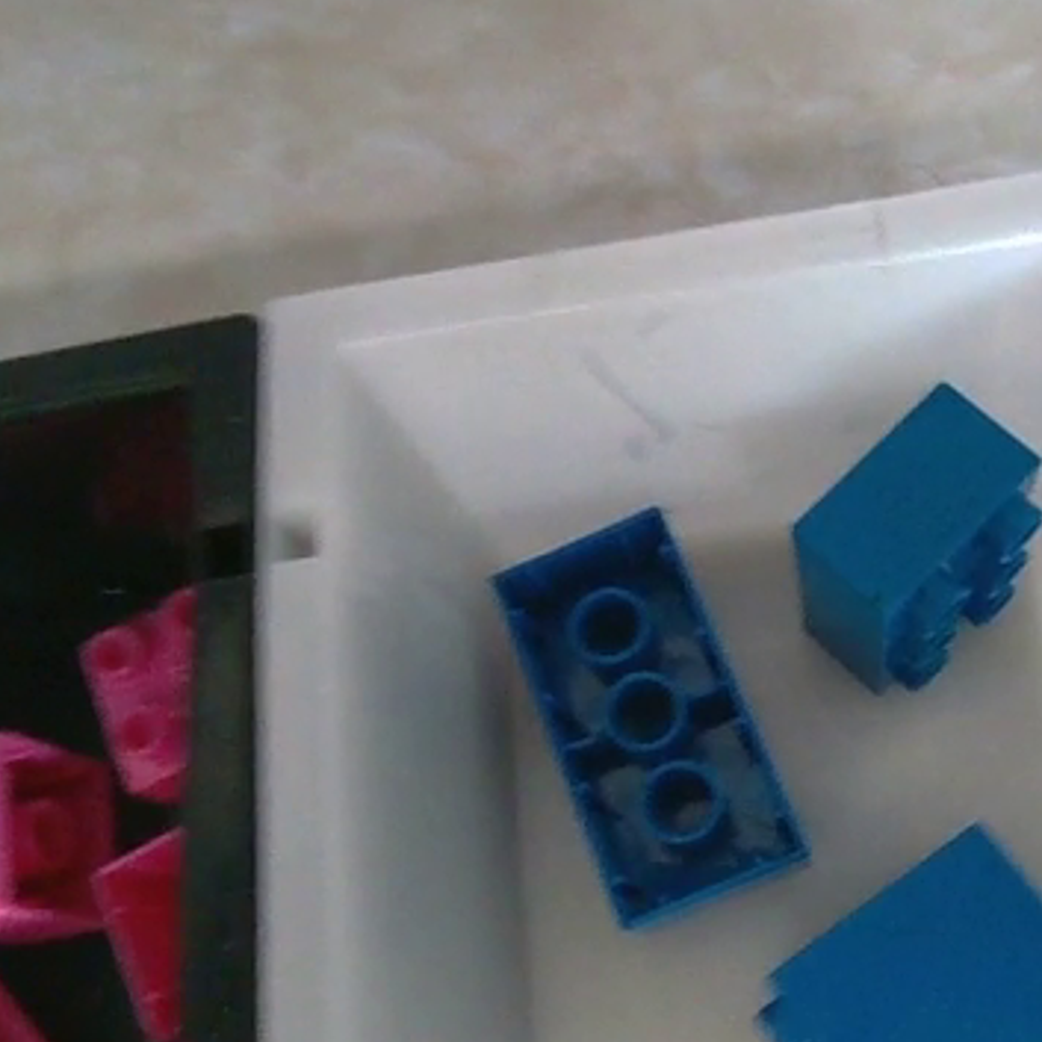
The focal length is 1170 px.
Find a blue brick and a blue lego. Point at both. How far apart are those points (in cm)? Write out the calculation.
Blue brick: at (931, 999), depth ~ 16.1 cm
Blue lego: at (683, 807), depth ~ 19.0 cm
Difference in the image plane ~ 4.1 cm
Depth difference = 19.0 - 16.1 = 2.9 cm
Total distance = sqrt(difference in the image plane**2 + depth difference**2) = sqrt(4.1**2 + 2.9**2) = 5.0 cm
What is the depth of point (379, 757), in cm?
14.6
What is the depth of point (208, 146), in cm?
26.5
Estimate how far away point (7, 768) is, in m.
0.198
